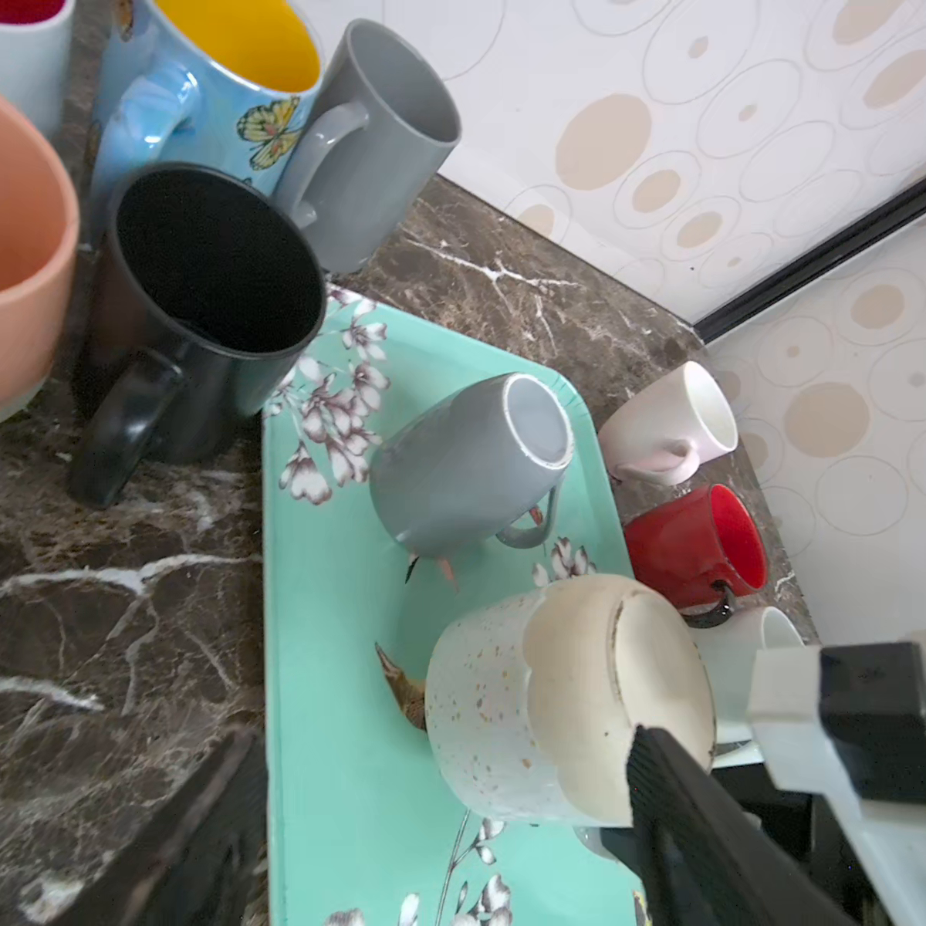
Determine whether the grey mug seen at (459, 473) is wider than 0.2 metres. No
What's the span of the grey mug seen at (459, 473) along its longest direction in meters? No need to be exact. About 0.12 metres
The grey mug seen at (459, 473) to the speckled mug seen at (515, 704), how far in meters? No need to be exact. About 0.11 metres
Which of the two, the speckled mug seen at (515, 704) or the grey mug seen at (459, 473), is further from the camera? The grey mug
